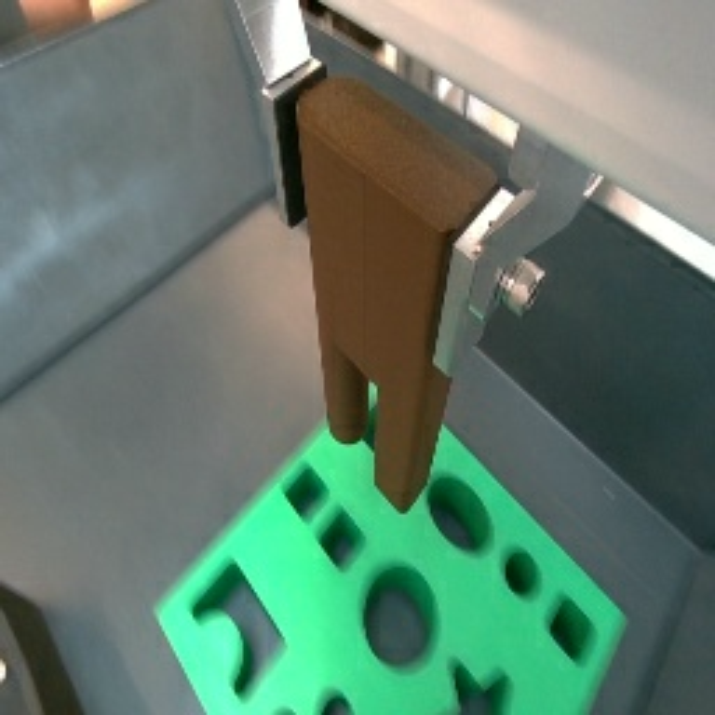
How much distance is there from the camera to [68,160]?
16.60 inches

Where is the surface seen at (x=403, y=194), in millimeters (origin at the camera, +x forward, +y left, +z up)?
(113, -14, 32)

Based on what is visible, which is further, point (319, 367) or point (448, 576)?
point (319, 367)

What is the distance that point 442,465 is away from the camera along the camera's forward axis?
14.20 inches

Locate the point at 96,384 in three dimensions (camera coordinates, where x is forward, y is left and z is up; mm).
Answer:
(449, 263, -21)

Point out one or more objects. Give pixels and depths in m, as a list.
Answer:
- green board (280, 582): 0.318 m

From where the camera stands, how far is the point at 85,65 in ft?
1.334

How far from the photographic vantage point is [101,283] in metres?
0.473

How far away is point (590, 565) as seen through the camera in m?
0.377

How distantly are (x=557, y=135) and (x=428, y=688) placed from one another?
0.953 feet

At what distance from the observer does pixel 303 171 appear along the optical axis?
0.141m

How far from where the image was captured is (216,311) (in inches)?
19.42

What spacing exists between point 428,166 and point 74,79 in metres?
0.431

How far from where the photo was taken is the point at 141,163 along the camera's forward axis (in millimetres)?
470

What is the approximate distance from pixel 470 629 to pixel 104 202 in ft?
1.508

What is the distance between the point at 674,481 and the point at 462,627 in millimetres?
225

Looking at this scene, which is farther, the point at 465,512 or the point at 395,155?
the point at 465,512

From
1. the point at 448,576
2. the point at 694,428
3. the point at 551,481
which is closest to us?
the point at 448,576
